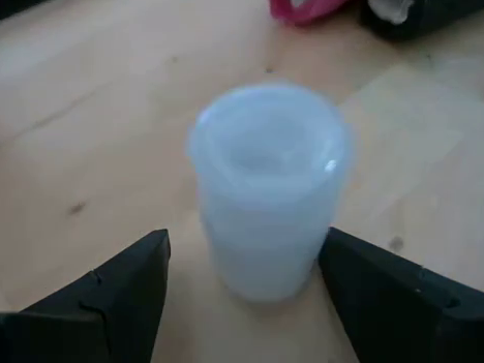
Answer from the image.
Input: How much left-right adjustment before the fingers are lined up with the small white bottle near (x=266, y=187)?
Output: Right 1 mm
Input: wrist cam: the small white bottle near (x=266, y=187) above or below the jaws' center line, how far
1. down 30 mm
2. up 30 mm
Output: 2
